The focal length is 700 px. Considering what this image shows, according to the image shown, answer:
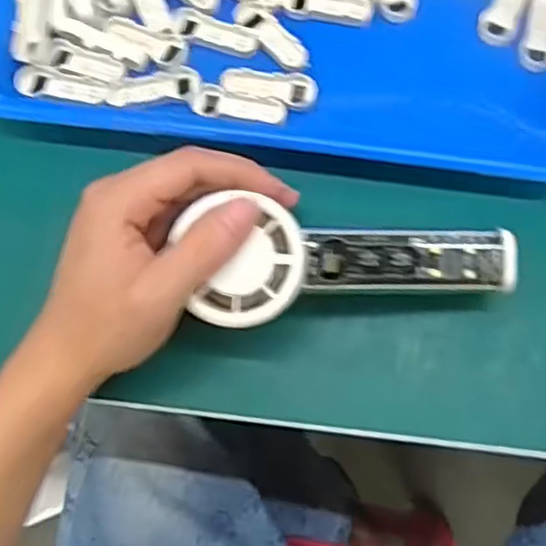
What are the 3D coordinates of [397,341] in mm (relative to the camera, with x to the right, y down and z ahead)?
(62, 33, 349)

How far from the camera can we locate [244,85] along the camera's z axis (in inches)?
14.94

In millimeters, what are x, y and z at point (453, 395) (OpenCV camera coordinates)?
(88, 59, 343)

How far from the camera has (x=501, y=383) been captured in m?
0.34

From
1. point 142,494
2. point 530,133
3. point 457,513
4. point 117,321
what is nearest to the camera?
point 117,321

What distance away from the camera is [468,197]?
0.38 meters

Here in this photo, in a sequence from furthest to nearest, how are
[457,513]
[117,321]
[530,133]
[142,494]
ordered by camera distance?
[457,513] > [142,494] > [530,133] > [117,321]

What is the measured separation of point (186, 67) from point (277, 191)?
0.11 metres

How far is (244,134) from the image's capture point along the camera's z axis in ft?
1.23

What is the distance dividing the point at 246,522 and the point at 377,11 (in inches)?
14.83

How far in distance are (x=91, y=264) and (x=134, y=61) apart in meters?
0.14

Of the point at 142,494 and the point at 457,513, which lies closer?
the point at 142,494

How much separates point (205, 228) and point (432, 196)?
5.99 inches

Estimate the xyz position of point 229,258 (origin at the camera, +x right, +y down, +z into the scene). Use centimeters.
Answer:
(-1.8, -0.6, 29.5)

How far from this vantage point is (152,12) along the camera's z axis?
0.39m

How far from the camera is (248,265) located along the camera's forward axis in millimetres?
301

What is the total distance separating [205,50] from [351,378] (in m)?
0.20

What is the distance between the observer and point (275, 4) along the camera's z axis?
0.39m

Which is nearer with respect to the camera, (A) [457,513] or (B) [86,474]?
(B) [86,474]

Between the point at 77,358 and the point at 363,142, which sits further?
the point at 363,142

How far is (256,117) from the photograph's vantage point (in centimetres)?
37.5

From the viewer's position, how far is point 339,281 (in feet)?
1.04
